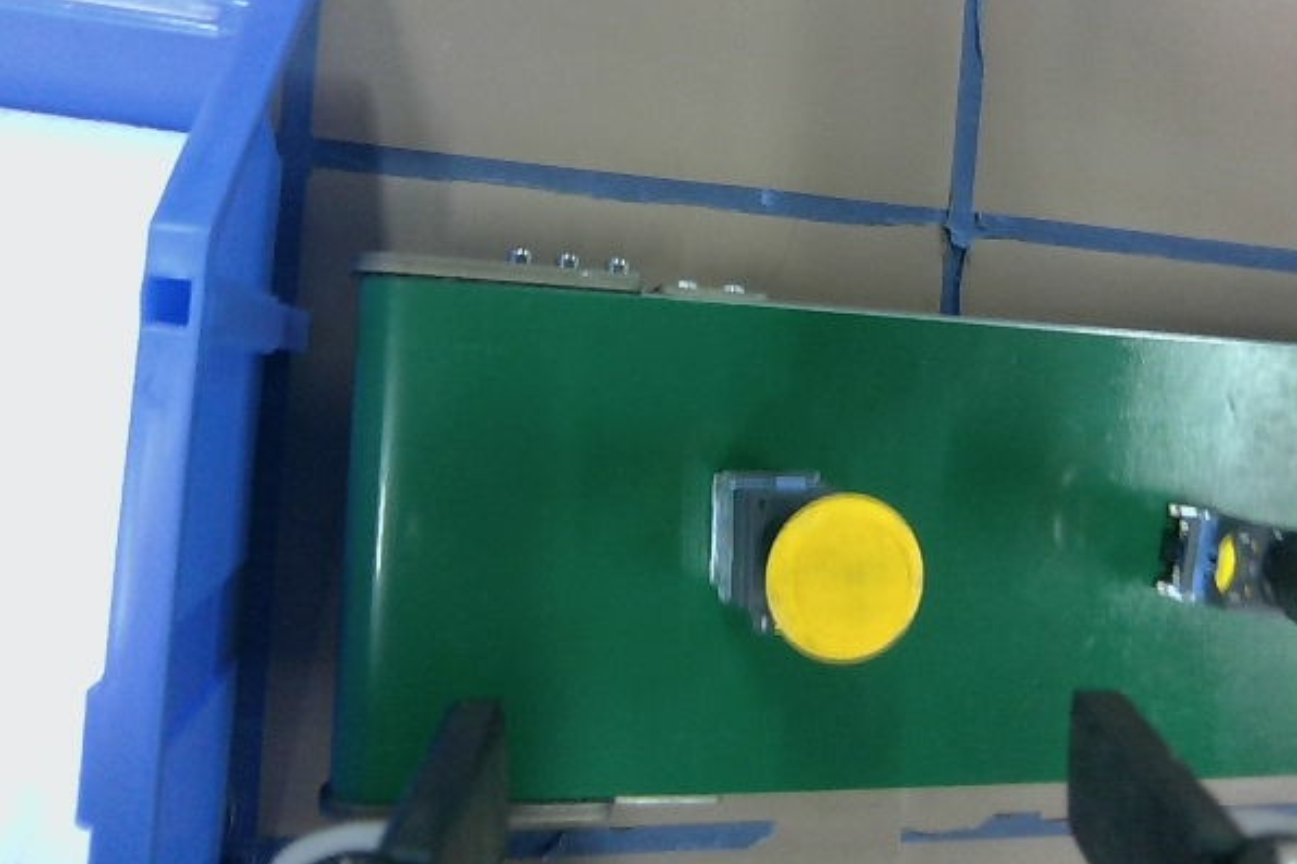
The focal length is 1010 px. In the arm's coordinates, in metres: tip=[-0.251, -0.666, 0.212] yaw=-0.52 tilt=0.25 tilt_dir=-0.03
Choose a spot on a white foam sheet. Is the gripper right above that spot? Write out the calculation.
White foam sheet: at (83, 183)
Spot straight below the gripper: (644, 570)
Offset right in the picture ~ -0.164 m
Offset up in the picture ~ 0.117 m
Picture right, in the arm's axes = (cos(yaw), sin(yaw)) = (cos(-0.52), sin(-0.52)) = (0.868, -0.497)
Picture up, in the arm's axes = (-sin(yaw), cos(yaw)) = (0.497, 0.868)
Move = offset right * picture right + offset up * picture up = -0.164 * (0.868, -0.497) + 0.117 * (0.497, 0.868) = (-0.084, 0.183) m
Goal = tip + move = (-0.251, -0.666) + (-0.084, 0.183) = (-0.335, -0.483) m
Distance to move = sqrt((-0.084)**2 + 0.183**2) = 0.201 m
Lined up (within 0.02 m)? 0.201 >= 0.02, so no
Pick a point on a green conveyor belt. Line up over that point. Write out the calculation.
Green conveyor belt: at (545, 429)
Spot straight below the gripper: (644, 570)
Offset right in the picture ~ -0.028 m
Offset up in the picture ~ 0.041 m
Picture right, in the arm's axes = (cos(yaw), sin(yaw)) = (cos(-0.52), sin(-0.52)) = (0.868, -0.497)
Picture up, in the arm's axes = (-sin(yaw), cos(yaw)) = (0.497, 0.868)
Move = offset right * picture right + offset up * picture up = -0.028 * (0.868, -0.497) + 0.041 * (0.497, 0.868) = (-0.004, 0.050) m
Goal = tip + move = (-0.251, -0.666) + (-0.004, 0.050) = (-0.255, -0.616) m
Distance to move = sqrt((-0.004)**2 + 0.050**2) = 0.050 m
Already lined up (within 0.02 m)? 0.050 >= 0.02, so no
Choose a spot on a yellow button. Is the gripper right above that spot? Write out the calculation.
Yellow button: at (843, 575)
Spot straight below the gripper: (644, 570)
Offset right in the picture ~ 0.041 m
Offset up in the picture ~ 0.006 m
Picture right, in the arm's axes = (cos(yaw), sin(yaw)) = (cos(-0.52), sin(-0.52)) = (0.868, -0.497)
Picture up, in the arm's axes = (-sin(yaw), cos(yaw)) = (0.497, 0.868)
Move = offset right * picture right + offset up * picture up = 0.041 * (0.868, -0.497) + 0.006 * (0.497, 0.868) = (0.039, -0.015) m
Goal = tip + move = (-0.251, -0.666) + (0.039, -0.015) = (-0.212, -0.681) m
Distance to move = sqrt(0.039**2 + (-0.015)**2) = 0.042 m
Lined up (within 0.02 m)? 0.042 >= 0.02, so no
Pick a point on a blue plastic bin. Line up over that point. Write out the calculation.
Blue plastic bin: at (133, 31)
Spot straight below the gripper: (644, 570)
Offset right in the picture ~ -0.138 m
Offset up in the picture ~ 0.153 m
Picture right, in the arm's axes = (cos(yaw), sin(yaw)) = (cos(-0.52), sin(-0.52)) = (0.868, -0.497)
Picture up, in the arm's axes = (-sin(yaw), cos(yaw)) = (0.497, 0.868)
Move = offset right * picture right + offset up * picture up = -0.138 * (0.868, -0.497) + 0.153 * (0.497, 0.868) = (-0.044, 0.201) m
Goal = tip + move = (-0.251, -0.666) + (-0.044, 0.201) = (-0.295, -0.465) m
Distance to move = sqrt((-0.044)**2 + 0.201**2) = 0.206 m
Already lined up (within 0.02 m)? 0.206 >= 0.02, so no
